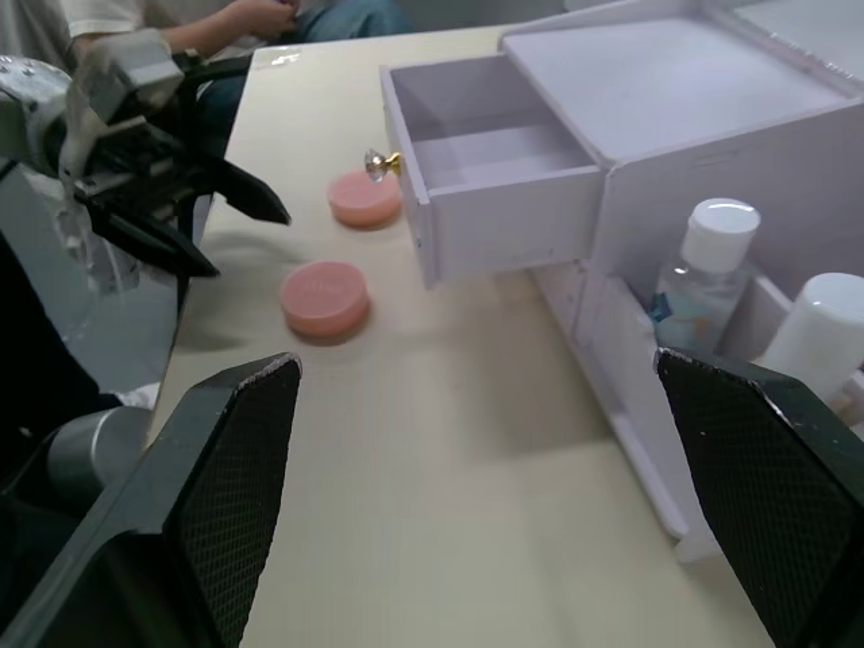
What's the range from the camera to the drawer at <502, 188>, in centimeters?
23.7 centimeters.
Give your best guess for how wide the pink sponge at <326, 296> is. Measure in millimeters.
55 millimeters.
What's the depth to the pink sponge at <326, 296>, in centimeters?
34.9 centimeters.
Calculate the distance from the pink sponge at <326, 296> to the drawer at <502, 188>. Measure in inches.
6.2 inches.
